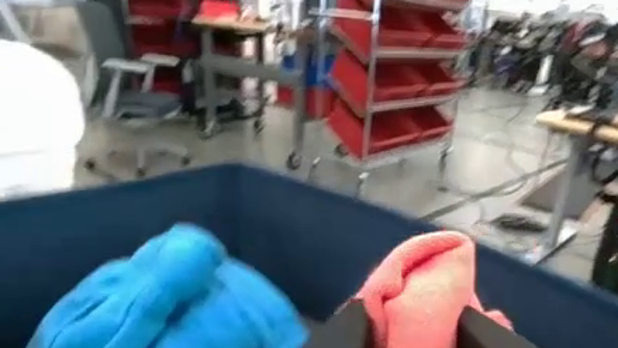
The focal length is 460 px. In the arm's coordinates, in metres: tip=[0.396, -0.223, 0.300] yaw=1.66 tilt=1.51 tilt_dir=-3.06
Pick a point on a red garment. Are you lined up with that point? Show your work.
Red garment: at (418, 326)
Going straight down, the gripper lands at: (413, 321)
Gap right in the picture: about -0.001 m
Gap up in the picture: about -0.011 m
Picture right, in the arm's axes = (cos(yaw), sin(yaw)) = (cos(1.66), sin(1.66)) = (-0.089, 0.996)
Picture up, in the arm's axes = (-sin(yaw), cos(yaw)) = (-0.996, -0.089)
Move = gap right * picture right + gap up * picture up = -0.001 * (-0.089, 0.996) + (-0.011) * (-0.996, -0.089) = (0.011, 0.000) m
Goal = tip + move = (0.396, -0.223) + (0.011, 0.000) = (0.407, -0.223) m
Distance to move = sqrt(0.011^2 + 0.000^2) = 0.011 m
Lined up (within 0.02 m)? 0.011 < 0.02, so yes
